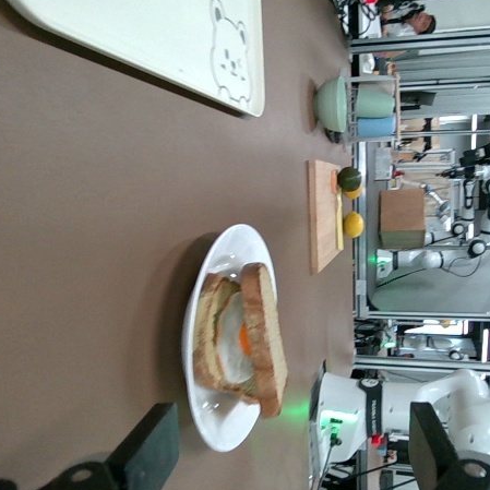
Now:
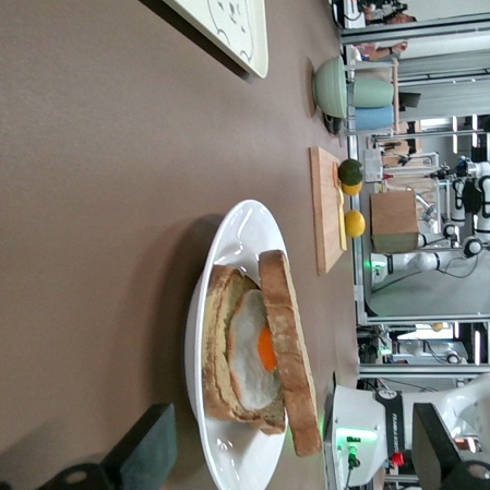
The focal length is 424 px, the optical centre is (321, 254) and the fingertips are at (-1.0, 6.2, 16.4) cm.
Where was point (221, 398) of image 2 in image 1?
[208, 372]
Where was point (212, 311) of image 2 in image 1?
[204, 309]
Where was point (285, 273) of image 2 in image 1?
[260, 282]
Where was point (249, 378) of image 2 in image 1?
[230, 359]
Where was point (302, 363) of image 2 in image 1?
[269, 350]
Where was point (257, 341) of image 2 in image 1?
[238, 331]
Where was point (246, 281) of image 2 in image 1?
[233, 285]
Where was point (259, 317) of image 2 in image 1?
[241, 313]
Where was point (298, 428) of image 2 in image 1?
[263, 397]
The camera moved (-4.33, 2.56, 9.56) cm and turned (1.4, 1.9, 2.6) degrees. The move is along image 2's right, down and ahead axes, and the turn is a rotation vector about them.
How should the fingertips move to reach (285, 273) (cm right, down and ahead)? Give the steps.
Match in image 1: (260, 282)
Lens distortion: small
Corrected for the turn = (260, 282) rotated by (-1.4, -1.9, -2.6) degrees = (247, 296)
Disparity in x = 247 - 285 = -38 px
Pixels from centre = 247 - 321 = -74 px
Depth = (focal length * move right - pixels from centre * move ahead) / disparity = (424 * (-4.33) - (-74) * 9.56) / (-38) = (-1835.92 - (-707.44)) / (-38) = -1128.48 / (-38) = 29.7 cm
Right of the camera = (x - centre x) * depth / focal length = (285 - 321) * 29.7 / 424 = -2.5 cm
Down from the camera = (y - centre y) * depth / focal length = (273 - 254) * 29.7 / 424 = 1.3 cm
Offset = (right, down, depth) - fingertips = (-2.5, 1.3, 29.7) - (-1.0, 6.2, 16.4) = (-1.5, -4.9, 13.3) cm
Would the fingertips close on that exact spot? no
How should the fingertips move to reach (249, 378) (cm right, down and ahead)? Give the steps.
Match in image 1: (230, 359)
Lens distortion: small
Corrected for the turn = (230, 359) rotated by (-1.4, -1.9, -2.6) degrees = (220, 375)
Disparity in x = 220 - 249 = -29 px
Pixels from centre = 220 - 321 = -101 px
Depth = (focal length * move right - pixels from centre * move ahead) / disparity = (424 * (-4.33) - (-101) * 9.56) / (-29) = (-1835.92 - (-965.56)) / (-29) = -870.36 / (-29) = 30.0 cm
Right of the camera = (x - centre x) * depth / focal length = (249 - 321) * 30.0 / 424 = -5.1 cm
Down from the camera = (y - centre y) * depth / focal length = (378 - 254) * 30.0 / 424 = 8.8 cm
Offset = (right, down, depth) - fingertips = (-5.1, 8.8, 30.0) - (-1.0, 6.2, 16.4) = (-4.1, 2.6, 13.6) cm
Would the fingertips close on that exact spot? no
